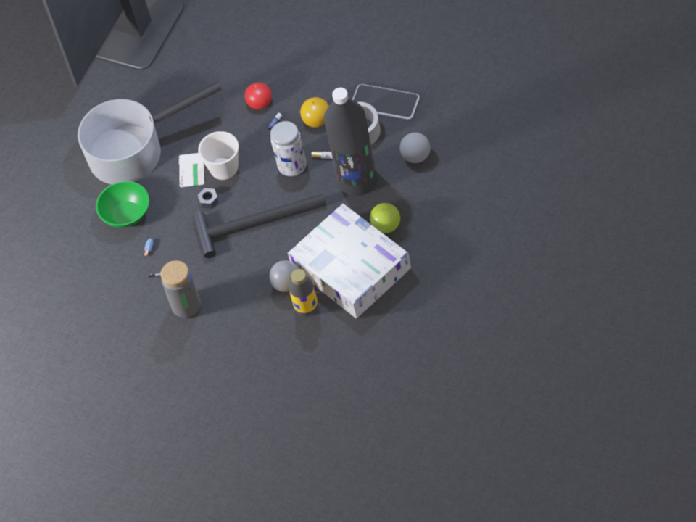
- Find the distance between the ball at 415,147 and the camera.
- 4.81 m
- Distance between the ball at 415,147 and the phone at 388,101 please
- 0.19 m
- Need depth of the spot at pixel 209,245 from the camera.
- 4.78 m
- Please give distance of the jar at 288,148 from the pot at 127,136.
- 0.42 m
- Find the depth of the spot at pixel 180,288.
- 4.62 m
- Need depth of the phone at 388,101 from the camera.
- 4.96 m
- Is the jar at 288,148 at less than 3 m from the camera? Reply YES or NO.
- NO
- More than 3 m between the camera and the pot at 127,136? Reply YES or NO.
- YES
